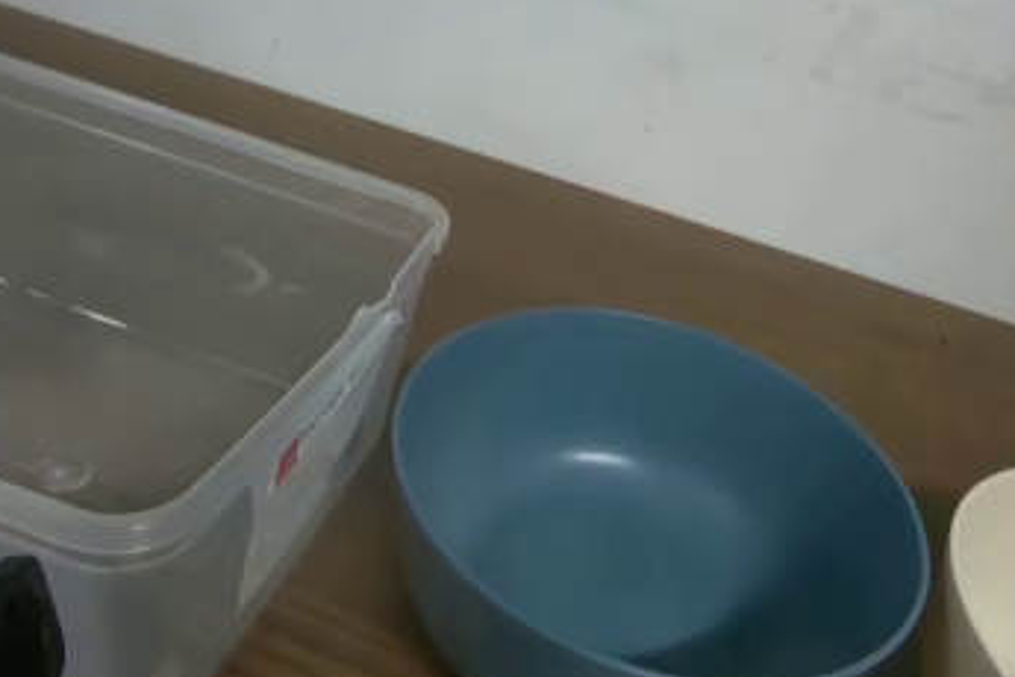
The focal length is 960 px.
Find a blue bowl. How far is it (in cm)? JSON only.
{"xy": [666, 569], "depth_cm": 34.6}
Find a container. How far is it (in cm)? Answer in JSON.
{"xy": [1, 322], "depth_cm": 38.8}
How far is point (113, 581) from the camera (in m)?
0.20
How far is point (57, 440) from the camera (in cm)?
33.8
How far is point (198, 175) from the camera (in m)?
0.36
